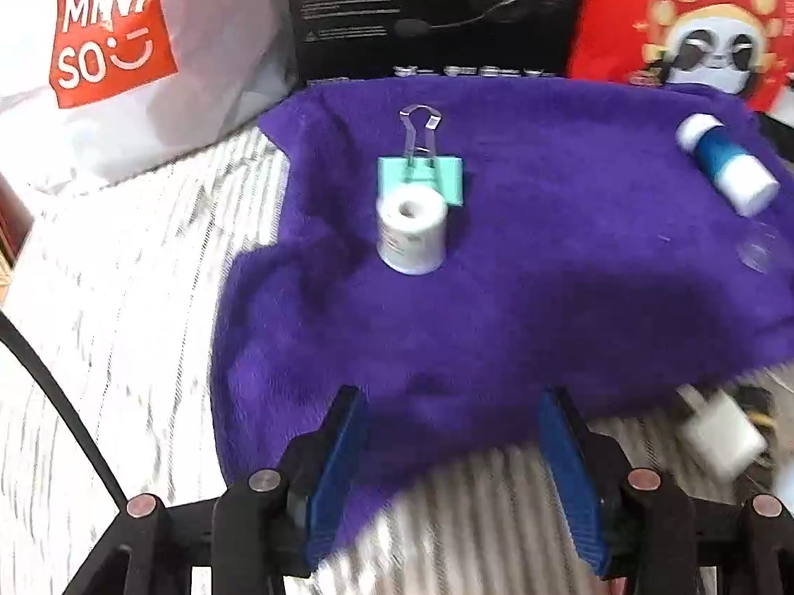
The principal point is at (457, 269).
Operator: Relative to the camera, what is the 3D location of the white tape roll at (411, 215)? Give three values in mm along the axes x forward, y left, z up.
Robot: 191, 19, 31
